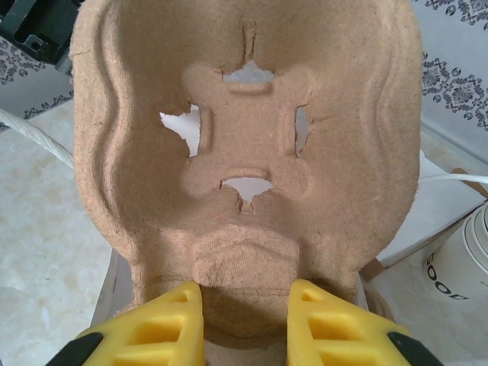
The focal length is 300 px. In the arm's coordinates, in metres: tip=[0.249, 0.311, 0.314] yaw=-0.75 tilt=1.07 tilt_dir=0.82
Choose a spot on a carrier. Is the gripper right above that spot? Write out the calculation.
Carrier: pixel (244, 114)
Going straight down, the gripper lands at: (246, 299)
Error right in the image ≈ -0.001 m
Error up in the image ≈ 0.074 m
Image right, in the arm's axes = (cos(yaw), sin(yaw)) = (cos(-0.75), sin(-0.75)) = (0.732, -0.682)
Image up, in the arm's axes = (-sin(yaw), cos(yaw)) = (0.682, 0.732)
Move = error right × image right + error up × image up = -0.001 × (0.732, -0.682) + 0.074 × (0.682, 0.732) = (0.050, 0.055) m
Target = tip + move = (0.249, 0.311) + (0.050, 0.055) = (0.299, 0.366) m
Length of the move = √(0.050² + 0.055²) = 0.074 m
Lined up (within 0.02 m)? 0.074 ≥ 0.02, so no
